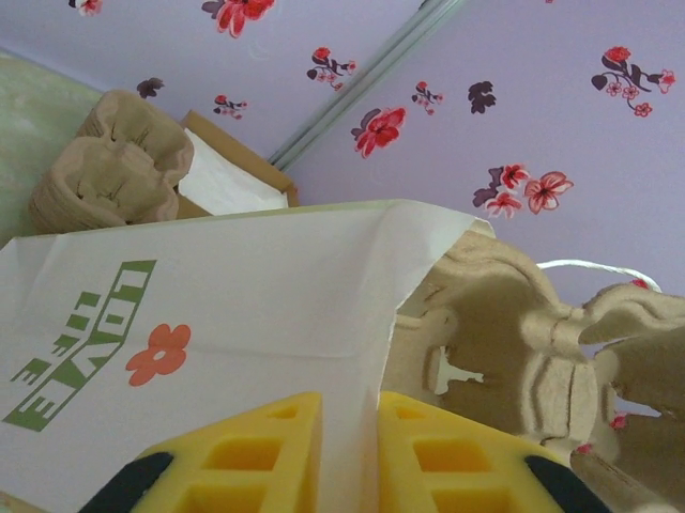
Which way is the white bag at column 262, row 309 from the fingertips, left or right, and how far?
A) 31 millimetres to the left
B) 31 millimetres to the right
A
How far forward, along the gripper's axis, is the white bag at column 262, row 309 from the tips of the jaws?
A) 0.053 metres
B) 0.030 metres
A
